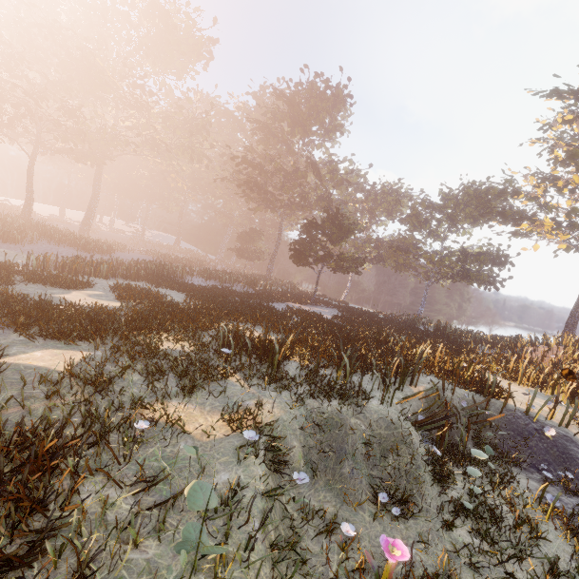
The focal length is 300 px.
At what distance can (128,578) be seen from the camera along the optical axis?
2.73 metres

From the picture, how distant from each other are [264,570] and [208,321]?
9.18m

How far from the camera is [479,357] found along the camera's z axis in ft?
55.7

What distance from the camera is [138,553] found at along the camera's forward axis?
2963mm

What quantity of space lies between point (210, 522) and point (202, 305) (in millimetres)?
11928

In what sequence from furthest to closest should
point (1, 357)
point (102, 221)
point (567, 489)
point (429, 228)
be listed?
point (102, 221) → point (429, 228) → point (567, 489) → point (1, 357)

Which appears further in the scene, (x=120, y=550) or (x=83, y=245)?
(x=83, y=245)

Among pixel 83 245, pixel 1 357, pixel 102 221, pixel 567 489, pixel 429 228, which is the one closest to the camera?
pixel 1 357

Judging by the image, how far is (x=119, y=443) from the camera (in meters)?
4.42

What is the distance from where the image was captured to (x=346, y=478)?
604 cm

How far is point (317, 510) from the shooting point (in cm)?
546

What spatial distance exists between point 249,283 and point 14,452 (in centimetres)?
2693

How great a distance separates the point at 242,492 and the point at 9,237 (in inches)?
1229

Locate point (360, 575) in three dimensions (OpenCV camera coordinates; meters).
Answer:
(0.98, 3.92, 4.17)

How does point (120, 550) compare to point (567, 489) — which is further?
point (567, 489)

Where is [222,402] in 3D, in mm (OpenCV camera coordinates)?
(-1370, 2328, 6277)

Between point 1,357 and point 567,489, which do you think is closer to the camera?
point 1,357

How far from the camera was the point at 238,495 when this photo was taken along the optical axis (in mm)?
3907

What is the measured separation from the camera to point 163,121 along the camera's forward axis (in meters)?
41.0

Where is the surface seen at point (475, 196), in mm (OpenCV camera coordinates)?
(21771, -10902, 35469)

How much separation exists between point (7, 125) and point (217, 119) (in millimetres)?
35783

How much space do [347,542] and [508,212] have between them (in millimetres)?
38051

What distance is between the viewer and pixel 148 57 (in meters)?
40.8
